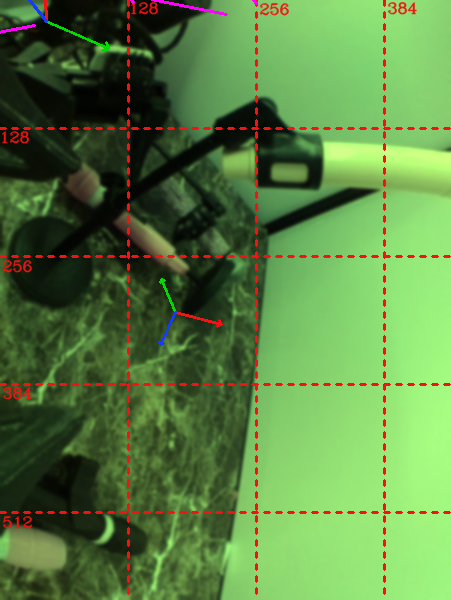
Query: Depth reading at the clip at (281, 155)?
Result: 0.200m
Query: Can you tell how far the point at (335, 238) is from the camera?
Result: 0.781m
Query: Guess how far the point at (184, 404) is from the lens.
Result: 0.464m
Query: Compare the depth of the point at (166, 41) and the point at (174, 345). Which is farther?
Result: the point at (166, 41)
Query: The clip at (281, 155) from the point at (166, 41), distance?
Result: 0.649m
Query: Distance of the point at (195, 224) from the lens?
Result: 0.514m
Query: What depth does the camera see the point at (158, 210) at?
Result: 0.548m
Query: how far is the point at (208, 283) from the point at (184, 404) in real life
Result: 0.187m
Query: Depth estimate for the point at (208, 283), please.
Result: 0.459m
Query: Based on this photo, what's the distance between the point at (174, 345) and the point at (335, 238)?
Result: 0.510m
